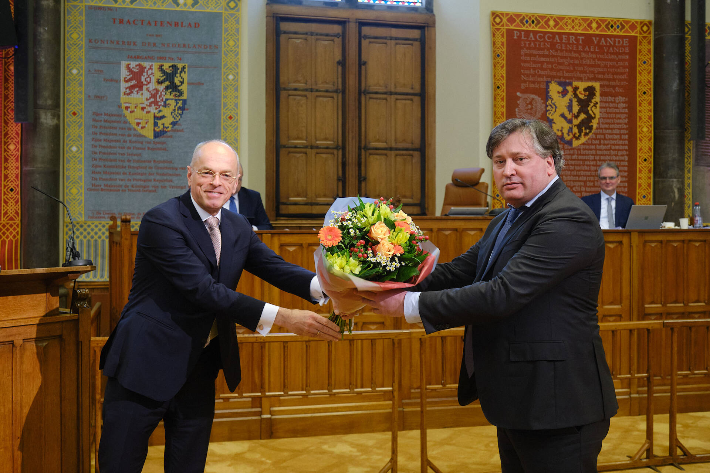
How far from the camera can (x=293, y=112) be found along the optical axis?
7621 mm

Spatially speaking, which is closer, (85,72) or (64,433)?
(64,433)

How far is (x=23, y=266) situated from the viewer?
21.1 feet

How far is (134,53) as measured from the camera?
22.8 feet

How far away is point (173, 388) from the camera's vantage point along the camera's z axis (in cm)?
199

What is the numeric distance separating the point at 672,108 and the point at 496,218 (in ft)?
22.9

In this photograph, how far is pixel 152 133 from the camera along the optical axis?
6.99m

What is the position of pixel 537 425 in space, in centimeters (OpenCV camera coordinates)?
(55, 57, 171)

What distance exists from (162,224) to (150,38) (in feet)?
19.0

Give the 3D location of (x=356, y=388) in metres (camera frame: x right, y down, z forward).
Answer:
(0.01, 0.91, 3.39)

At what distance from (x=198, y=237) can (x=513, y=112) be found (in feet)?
21.6

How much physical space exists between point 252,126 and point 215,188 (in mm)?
5624

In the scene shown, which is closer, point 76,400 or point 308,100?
point 76,400

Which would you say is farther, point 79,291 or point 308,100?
point 308,100

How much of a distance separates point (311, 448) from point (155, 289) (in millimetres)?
2426

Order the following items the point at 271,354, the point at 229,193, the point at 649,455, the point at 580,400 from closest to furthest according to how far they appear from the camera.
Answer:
the point at 580,400, the point at 229,193, the point at 649,455, the point at 271,354

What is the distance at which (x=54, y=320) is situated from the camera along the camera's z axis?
2748 millimetres

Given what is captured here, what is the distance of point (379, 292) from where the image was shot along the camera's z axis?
196 cm

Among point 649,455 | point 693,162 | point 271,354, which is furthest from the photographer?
point 693,162

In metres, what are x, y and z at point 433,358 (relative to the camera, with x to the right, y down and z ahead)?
(0.64, 1.01, 4.66)

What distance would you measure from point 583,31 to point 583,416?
7.50 metres

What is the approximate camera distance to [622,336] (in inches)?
188

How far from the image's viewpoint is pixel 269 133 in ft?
24.7
